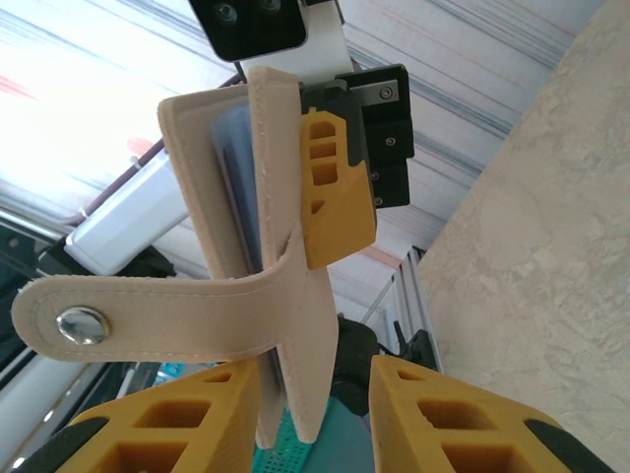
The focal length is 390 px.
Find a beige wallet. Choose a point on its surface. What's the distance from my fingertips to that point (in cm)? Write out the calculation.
Where the fingertips would meet: pixel (315, 374), depth ≈ 9.4 cm
Beige wallet: pixel (272, 312), depth ≈ 8.7 cm
Forward = object depth − fingertip depth = 8.7 − 9.4 = -0.7 cm
Right of the fingertips ≈ -1.0 cm
Down from the fingertips ≈ -1.6 cm
Total distance = √(forward² + right² + down²) = √((-0.7)² + (-1.0)² + (-1.6)²) = 2.0 cm
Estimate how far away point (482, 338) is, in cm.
42.5
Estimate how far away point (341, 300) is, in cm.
81.2
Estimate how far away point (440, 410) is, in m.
0.072
